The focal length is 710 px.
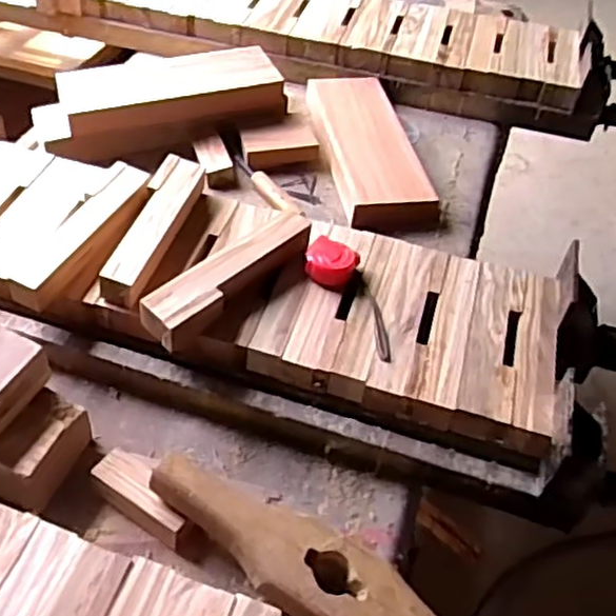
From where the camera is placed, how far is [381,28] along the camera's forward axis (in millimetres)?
1371

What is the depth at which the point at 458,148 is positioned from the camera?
127.9cm

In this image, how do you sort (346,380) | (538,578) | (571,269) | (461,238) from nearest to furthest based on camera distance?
(346,380) < (571,269) < (461,238) < (538,578)

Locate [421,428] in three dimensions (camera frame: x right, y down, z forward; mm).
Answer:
(125, 134, 825)

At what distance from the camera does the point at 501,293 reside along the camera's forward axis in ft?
3.018

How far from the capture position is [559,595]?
1.552 meters

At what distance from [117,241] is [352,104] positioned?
57.1 cm

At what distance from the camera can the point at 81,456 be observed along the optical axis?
2.601 feet

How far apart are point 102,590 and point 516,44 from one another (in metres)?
1.213

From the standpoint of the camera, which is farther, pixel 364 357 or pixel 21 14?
pixel 21 14

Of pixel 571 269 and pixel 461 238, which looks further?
pixel 461 238

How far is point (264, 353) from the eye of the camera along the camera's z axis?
82.5 centimetres

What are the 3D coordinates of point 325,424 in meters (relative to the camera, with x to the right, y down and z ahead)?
(0.018, 0.132, 0.818)

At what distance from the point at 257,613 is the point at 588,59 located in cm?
114.9

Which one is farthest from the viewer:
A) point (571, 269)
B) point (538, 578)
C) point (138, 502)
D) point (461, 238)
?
point (538, 578)

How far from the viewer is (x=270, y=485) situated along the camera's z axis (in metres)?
0.810

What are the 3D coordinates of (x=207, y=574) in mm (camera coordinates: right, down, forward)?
(-105, 274, 733)

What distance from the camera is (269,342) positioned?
83.3 cm

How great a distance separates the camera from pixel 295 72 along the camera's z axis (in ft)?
4.404

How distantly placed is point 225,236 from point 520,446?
0.443 meters

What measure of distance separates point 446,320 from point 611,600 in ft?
3.163

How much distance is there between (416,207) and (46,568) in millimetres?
744
